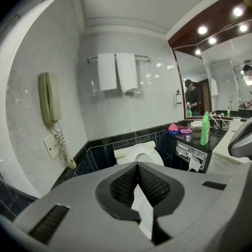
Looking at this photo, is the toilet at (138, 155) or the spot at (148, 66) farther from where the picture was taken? The spot at (148, 66) is further away.
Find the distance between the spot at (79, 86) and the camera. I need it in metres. It's 0.580m away.
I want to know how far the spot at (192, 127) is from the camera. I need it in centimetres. I'd estimate 64.3cm.
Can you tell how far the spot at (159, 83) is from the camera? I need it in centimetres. 69.2cm, roughly.
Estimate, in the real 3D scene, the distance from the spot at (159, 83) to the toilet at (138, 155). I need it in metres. They're about 0.759m apart.
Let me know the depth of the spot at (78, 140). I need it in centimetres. 50.9cm or so.
